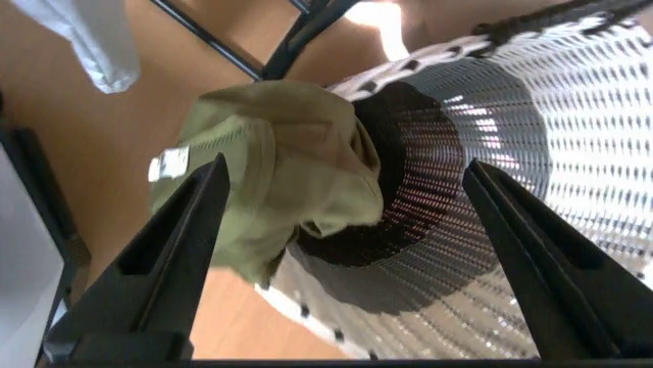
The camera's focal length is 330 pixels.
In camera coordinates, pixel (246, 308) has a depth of 0.686 m.
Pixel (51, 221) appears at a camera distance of 0.356 m.
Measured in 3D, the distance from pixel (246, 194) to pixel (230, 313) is 0.577 m.
